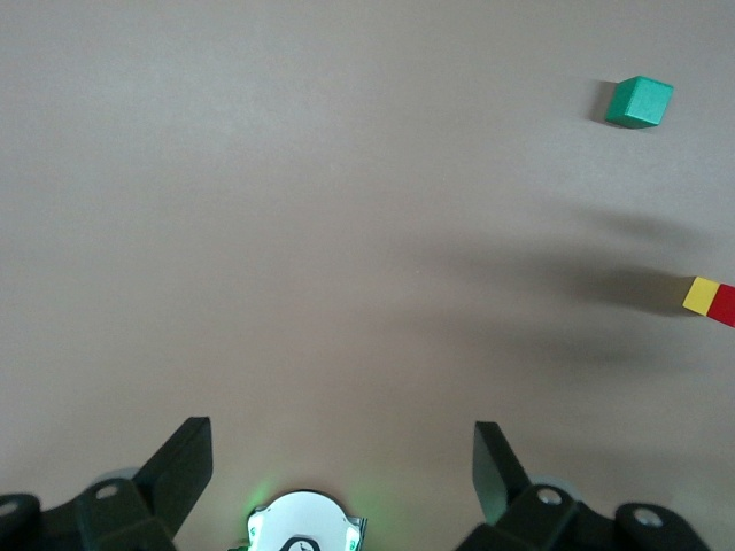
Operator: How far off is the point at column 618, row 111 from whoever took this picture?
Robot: Somewhere near 57.6 cm.
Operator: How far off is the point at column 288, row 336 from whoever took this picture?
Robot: Somewhere near 67.2 cm.
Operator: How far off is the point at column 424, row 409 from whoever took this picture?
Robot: Somewhere near 70.8 cm.
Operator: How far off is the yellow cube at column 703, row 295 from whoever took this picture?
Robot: Somewhere near 64.9 cm.
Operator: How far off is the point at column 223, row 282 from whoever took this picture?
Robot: Somewhere near 65.0 cm.
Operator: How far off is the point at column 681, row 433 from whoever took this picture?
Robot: Somewhere near 73.1 cm.
